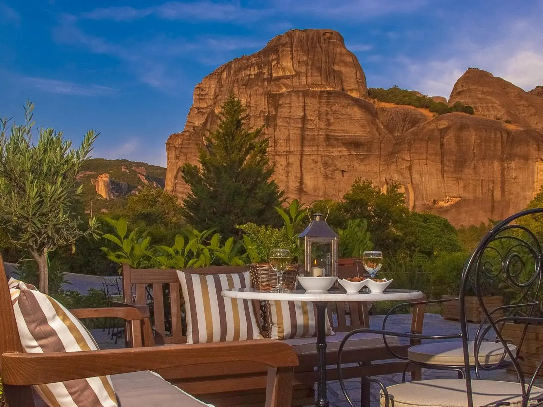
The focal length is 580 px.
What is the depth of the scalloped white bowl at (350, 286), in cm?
275.6
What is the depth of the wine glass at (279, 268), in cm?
286.1
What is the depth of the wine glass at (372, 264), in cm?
296.3
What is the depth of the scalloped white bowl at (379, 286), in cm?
276.4
